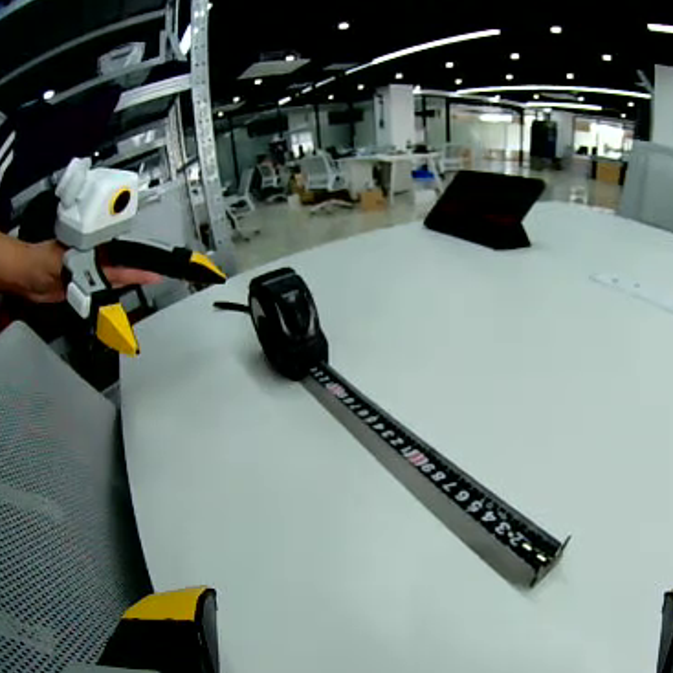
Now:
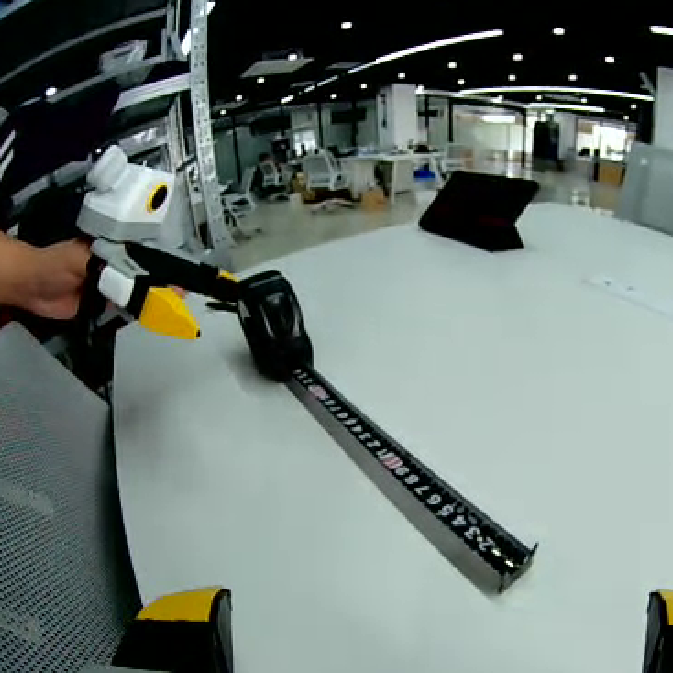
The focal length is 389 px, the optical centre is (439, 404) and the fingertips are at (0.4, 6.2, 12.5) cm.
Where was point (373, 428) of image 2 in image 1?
[395, 425]
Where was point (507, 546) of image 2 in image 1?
[538, 540]
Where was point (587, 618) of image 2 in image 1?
[613, 612]
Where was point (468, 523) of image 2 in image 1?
[498, 518]
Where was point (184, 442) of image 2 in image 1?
[195, 441]
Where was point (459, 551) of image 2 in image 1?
[490, 546]
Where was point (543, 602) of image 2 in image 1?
[570, 596]
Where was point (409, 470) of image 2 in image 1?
[436, 467]
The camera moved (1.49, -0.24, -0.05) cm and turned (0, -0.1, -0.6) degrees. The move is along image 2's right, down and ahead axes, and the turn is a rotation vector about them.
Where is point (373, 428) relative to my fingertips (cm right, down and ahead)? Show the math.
In image 1: (395, 425)
Lens distortion: small
Without the rotation = (395, 425) rotated by (0, 0.1, 0.6) degrees = (395, 425)
Parallax in x = 395 - 373 = 22 px
Pixels from centre = 395 - 439 = -44 px
Depth = (focal length * move right - pixels from centre * move ahead) / parallax = (389 * 1.49 - (-44) * (-0.05)) / 22 = (579.61 - 2.2) / 22 = 577.41 / 22 = 26.2 cm
Right of the camera = (x - centre x) * depth / focal length = (373 - 439) * 26.2 / 389 = -4.4 cm
Down from the camera = (y - centre y) * depth / focal length = (428 - 404) * 26.2 / 389 = 1.6 cm
Offset = (right, down, depth) - fingertips = (-4.4, 1.6, 26.2) - (0.4, 6.2, 12.5) = (-4.8, -4.6, 13.7) cm
Is that point where the fingertips would close? no
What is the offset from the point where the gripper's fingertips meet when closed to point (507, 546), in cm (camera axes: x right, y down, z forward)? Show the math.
In image 1: (538, 540)
Lens distortion: too large to triangulate
Depth ~ 18.2 cm
Right of the camera ~ 3.3 cm
Down from the camera ~ 7.1 cm
Offset = (right, down, depth) - fingertips = (3.3, 7.1, 18.2) - (0.4, 6.2, 12.5) = (2.9, 0.9, 5.7) cm
Is that point where the fingertips would close? no
